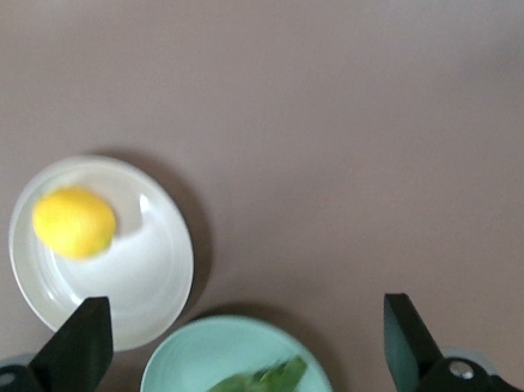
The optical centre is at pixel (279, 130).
Estimate the camera-relative 3D coordinates of the lemon. Units: cm. Axes: x forward, y right, z down. [43.0, -19.2, 8.5]
